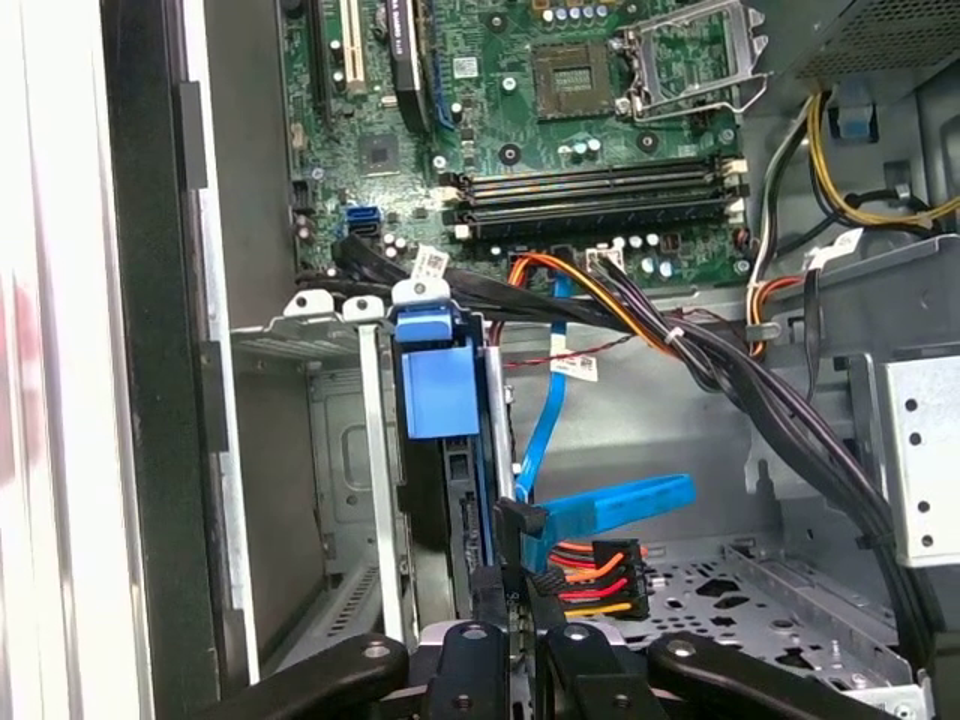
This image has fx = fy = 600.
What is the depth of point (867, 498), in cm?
20.4
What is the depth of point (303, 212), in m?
0.316
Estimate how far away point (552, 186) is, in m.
0.312
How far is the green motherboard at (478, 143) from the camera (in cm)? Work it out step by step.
Physical span ≈ 24.3 cm
Edge pixels: (290, 143), (738, 143)
Apparent span = 738 - 290 = 448 px
Distance = focal length × physical span / apparent span = 600 × 24.3 / 448 = 32.5 cm
